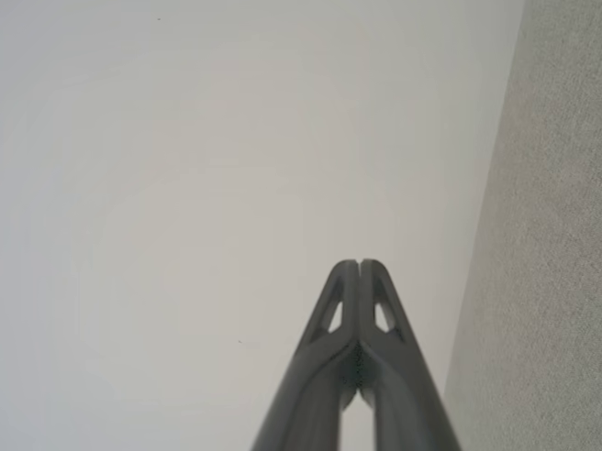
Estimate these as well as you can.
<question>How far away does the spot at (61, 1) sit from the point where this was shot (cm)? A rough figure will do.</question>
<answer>About 54 cm.</answer>
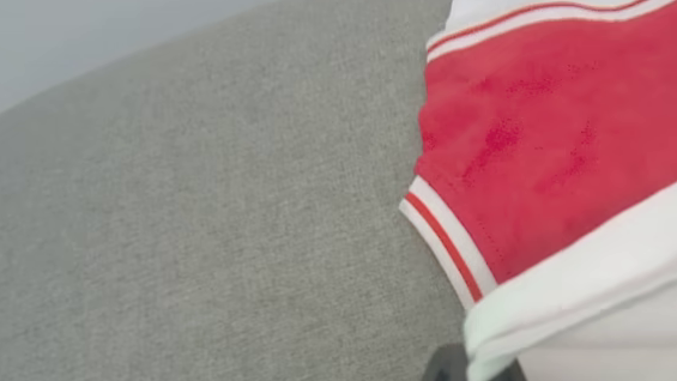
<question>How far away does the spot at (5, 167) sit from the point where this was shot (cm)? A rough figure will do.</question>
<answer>About 37 cm.</answer>
